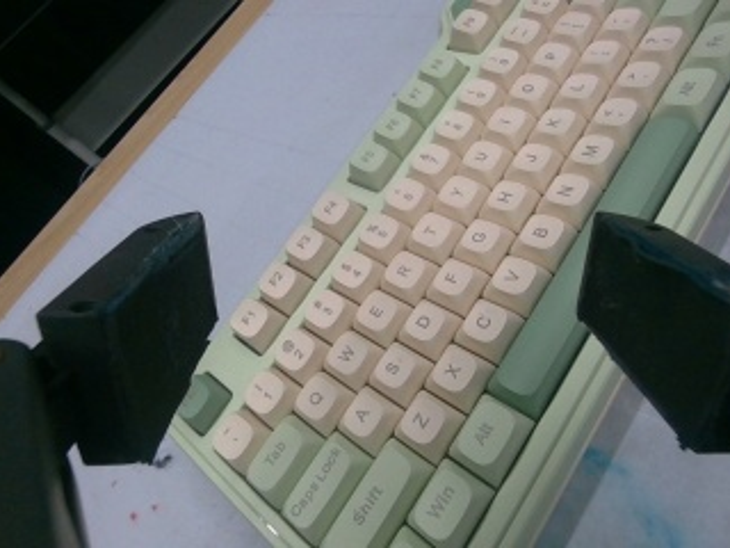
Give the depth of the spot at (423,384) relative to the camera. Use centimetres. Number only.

16.8

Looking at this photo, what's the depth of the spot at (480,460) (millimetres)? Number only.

143

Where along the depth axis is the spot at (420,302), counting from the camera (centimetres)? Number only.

18.1

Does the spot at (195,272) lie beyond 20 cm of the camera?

No.

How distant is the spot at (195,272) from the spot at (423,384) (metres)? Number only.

0.097

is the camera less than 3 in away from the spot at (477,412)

No.

